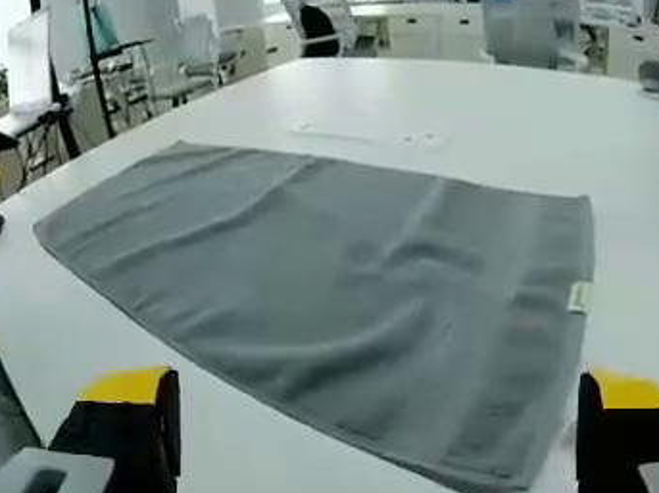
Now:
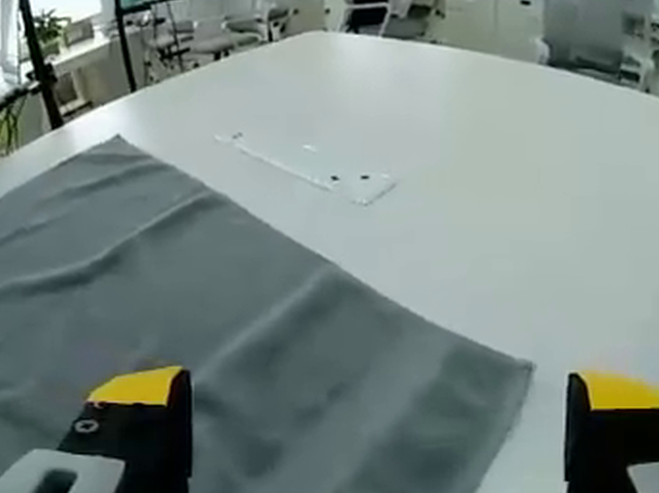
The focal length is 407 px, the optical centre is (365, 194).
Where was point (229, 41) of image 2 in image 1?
[188, 85]
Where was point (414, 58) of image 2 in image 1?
[406, 69]
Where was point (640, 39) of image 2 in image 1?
[571, 41]
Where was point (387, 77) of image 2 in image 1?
[395, 83]
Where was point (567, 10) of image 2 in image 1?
[504, 24]
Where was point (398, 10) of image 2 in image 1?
[347, 42]
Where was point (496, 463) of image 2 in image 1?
[596, 239]
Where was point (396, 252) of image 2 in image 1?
[478, 167]
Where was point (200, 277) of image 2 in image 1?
[354, 199]
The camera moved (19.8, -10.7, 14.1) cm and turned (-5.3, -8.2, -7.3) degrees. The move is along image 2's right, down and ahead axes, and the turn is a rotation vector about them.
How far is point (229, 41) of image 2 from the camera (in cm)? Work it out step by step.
Same point in image 1: (188, 85)
Lens distortion: too large to triangulate
Estimated depth: about 294.1 cm
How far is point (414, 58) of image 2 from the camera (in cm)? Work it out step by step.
Same point in image 1: (406, 69)
Lens distortion: small
Corrected for the turn = (406, 69) rotated by (5.3, 8.2, 7.3) degrees = (488, 33)
Shift in x = 488 - 414 = 74 px
Pixels from centre = 488 - 365 = 123 px
Depth = (focal length * move right - pixels from centre * move ahead) / shift = (407 * 19.8 - 123 * 14.1) / 74 = (8058.6 - 1734.3) / 74 = 6324.3 / 74 = 85.5 cm
